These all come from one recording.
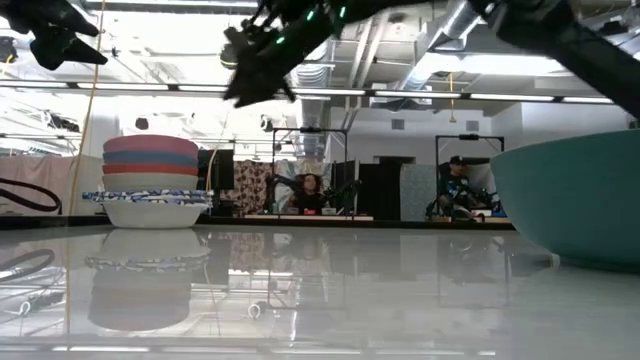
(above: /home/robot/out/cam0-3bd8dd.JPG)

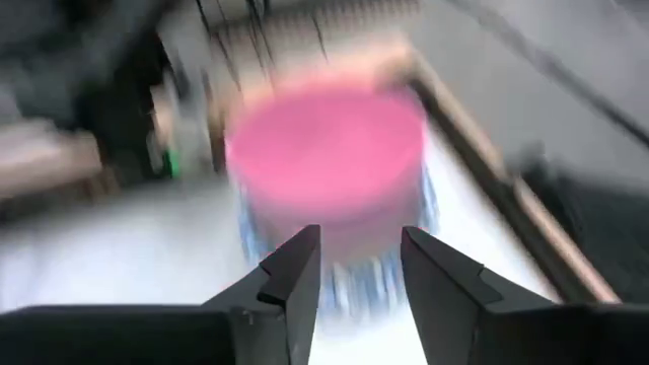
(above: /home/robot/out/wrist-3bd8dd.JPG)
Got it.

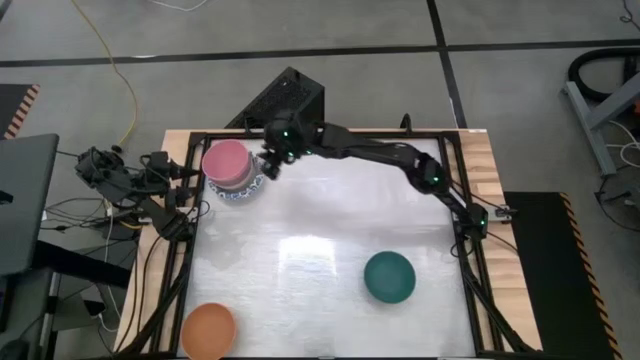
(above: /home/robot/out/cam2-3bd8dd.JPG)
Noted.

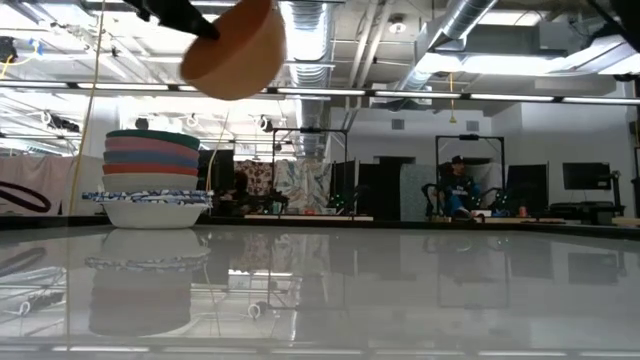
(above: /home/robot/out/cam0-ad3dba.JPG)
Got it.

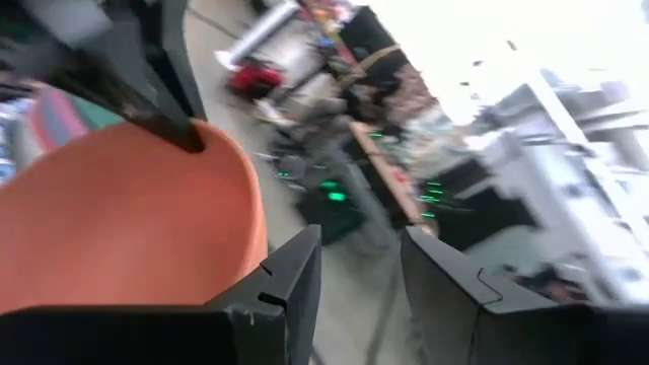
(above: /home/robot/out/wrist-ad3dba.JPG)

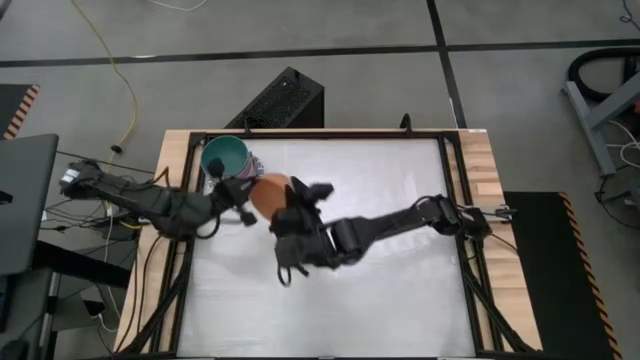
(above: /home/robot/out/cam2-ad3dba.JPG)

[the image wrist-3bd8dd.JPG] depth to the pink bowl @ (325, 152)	259 millimeters
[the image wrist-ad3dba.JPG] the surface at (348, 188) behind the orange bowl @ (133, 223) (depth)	2677 millimeters
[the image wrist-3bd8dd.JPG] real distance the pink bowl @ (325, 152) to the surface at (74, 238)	329 millimeters
